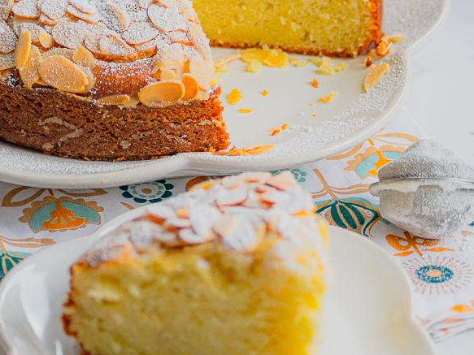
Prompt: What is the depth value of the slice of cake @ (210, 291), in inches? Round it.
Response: 15 in

